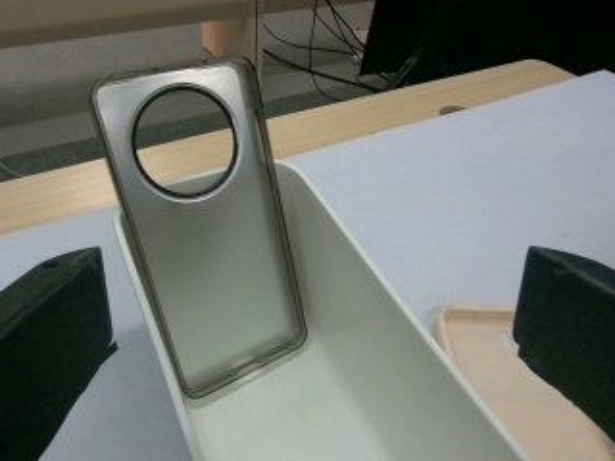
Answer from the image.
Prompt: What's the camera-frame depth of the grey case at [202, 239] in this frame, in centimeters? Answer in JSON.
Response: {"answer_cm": 20.9}

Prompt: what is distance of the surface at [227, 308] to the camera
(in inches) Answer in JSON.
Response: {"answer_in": 8.8}

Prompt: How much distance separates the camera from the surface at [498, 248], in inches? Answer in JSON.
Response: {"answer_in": 13.2}

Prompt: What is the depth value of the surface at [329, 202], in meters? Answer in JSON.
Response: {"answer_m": 0.353}

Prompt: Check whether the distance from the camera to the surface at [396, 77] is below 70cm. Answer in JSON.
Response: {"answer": false}

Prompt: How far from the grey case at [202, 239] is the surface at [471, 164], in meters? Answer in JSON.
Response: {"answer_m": 0.299}

